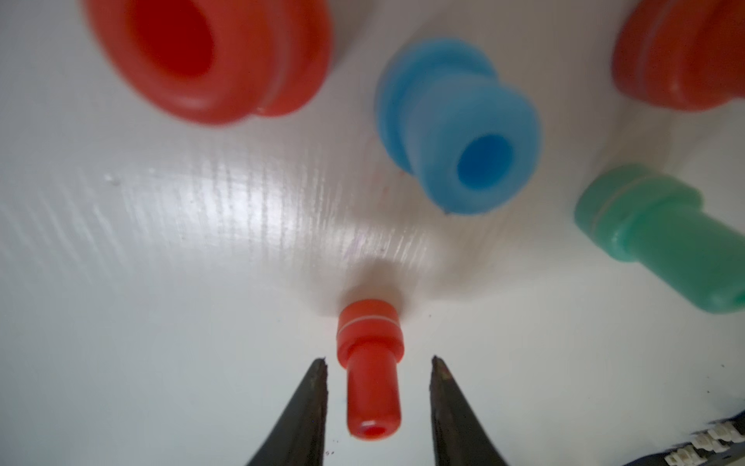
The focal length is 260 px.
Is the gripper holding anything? No, its two dark fingers are open on either side of a small red plastic piece, with gaps between them and it.
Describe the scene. Several stepped plastic pieces in red, blue and green stand on a glossy white surface. Two dark gripper fingers reach in from the bottom, on either side of a small red piece. Part of a dark object with a row of pale bits shows in the bottom right corner.
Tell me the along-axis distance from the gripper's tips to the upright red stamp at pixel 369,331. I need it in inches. approximately 0.3 in
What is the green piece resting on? It is on a white, slightly shiny surface.
